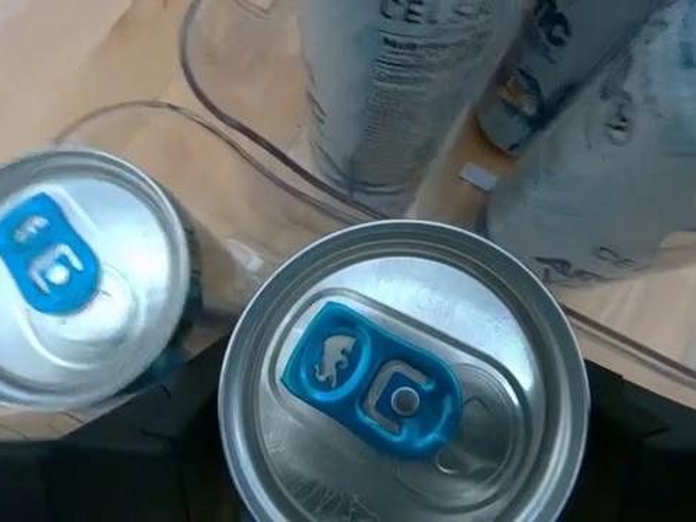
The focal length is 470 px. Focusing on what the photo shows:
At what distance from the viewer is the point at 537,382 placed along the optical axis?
0.075 m

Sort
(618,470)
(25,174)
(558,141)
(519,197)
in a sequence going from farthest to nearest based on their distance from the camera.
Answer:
(519,197)
(558,141)
(25,174)
(618,470)

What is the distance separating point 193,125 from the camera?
9.10 inches

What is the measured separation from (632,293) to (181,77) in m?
0.245

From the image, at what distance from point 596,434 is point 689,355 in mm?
197

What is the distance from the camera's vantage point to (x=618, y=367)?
8.68 inches

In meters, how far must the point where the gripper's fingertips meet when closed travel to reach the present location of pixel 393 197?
0.107

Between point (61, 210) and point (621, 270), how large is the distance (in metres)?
0.147

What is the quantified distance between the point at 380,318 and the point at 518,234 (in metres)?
0.105

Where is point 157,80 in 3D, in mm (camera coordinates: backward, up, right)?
(-234, 91, -96)

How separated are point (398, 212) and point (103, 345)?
15.9 cm

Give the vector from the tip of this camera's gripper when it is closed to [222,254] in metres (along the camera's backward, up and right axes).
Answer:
(-0.112, 0.023, -0.067)

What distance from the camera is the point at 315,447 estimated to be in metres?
0.073

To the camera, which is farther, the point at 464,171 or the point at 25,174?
the point at 464,171

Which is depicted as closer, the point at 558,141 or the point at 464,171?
the point at 558,141

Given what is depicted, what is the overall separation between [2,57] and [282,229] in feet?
0.555

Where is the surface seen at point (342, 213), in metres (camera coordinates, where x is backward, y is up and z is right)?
(-0.227, 0.023, -0.003)

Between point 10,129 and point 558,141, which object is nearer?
point 558,141

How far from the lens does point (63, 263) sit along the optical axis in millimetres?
86

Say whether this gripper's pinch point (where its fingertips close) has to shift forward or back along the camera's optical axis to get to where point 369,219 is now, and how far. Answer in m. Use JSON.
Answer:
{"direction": "forward", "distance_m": 0.117}

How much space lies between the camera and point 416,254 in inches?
3.17

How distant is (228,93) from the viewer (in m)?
0.235

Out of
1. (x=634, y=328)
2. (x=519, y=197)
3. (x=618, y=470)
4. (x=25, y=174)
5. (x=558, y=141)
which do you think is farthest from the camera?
(x=634, y=328)

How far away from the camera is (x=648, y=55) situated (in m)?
0.097

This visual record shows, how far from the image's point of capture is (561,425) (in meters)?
0.071

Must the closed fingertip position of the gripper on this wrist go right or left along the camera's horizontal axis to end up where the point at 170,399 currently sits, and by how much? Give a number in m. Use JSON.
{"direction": "left", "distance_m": 0.034}

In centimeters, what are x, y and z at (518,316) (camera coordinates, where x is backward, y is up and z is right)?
(-7.7, -0.9, 2.8)
